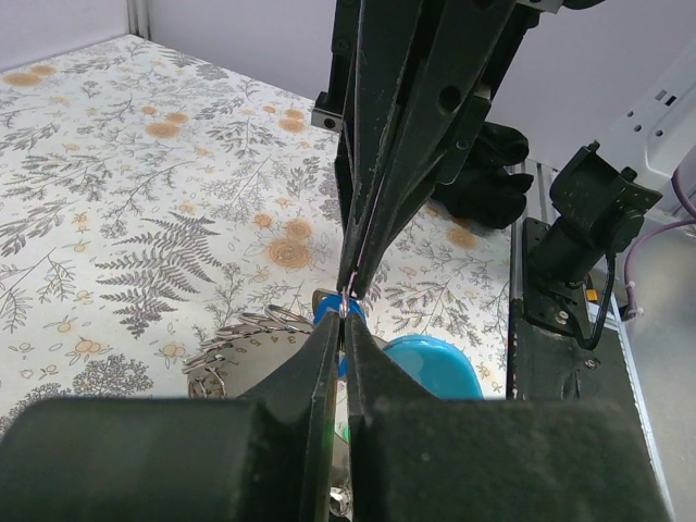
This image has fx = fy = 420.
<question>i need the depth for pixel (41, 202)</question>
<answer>40.1 centimetres.</answer>
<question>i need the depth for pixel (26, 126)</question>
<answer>48.1 centimetres.</answer>
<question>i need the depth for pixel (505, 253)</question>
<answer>51.8 centimetres.</answer>
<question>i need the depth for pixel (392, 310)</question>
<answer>40.7 centimetres.</answer>
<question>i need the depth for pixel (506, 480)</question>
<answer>3.1 centimetres.</answer>
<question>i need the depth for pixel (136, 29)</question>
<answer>78.2 centimetres.</answer>
